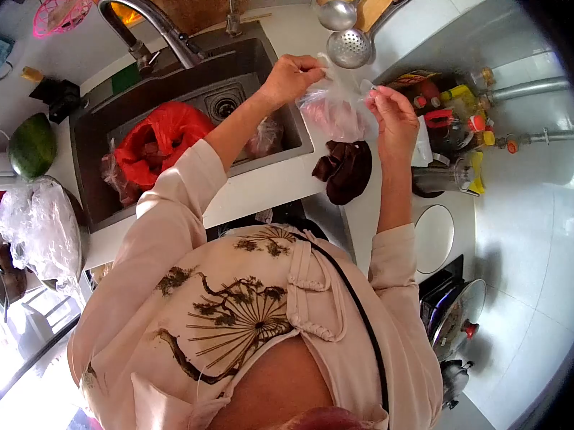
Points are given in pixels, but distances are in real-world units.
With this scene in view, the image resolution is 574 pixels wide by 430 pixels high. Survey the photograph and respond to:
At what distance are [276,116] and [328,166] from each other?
240 mm

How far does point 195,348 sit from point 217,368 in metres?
0.023

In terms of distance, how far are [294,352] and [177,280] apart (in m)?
0.128

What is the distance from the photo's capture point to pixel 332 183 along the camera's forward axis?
1.668 feet

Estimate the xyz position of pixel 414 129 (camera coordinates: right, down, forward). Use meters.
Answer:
(0.200, -0.131, 0.279)

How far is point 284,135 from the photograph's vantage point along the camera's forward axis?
0.646 m

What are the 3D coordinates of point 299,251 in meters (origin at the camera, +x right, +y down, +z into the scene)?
(0.016, 0.047, 0.276)

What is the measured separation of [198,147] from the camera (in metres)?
0.282

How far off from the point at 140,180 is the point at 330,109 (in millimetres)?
505

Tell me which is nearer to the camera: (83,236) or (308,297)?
(308,297)

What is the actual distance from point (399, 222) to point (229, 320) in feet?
0.967

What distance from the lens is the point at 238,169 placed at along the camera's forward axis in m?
0.508

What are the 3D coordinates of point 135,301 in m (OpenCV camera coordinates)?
(-0.123, 0.072, 0.139)

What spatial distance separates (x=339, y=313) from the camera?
0.200 m

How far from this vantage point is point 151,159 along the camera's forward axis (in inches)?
25.12

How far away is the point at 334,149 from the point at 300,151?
8.5cm

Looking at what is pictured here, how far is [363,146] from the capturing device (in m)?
0.503

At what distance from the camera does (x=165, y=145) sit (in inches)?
19.60

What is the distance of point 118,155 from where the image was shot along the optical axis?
1.569ft
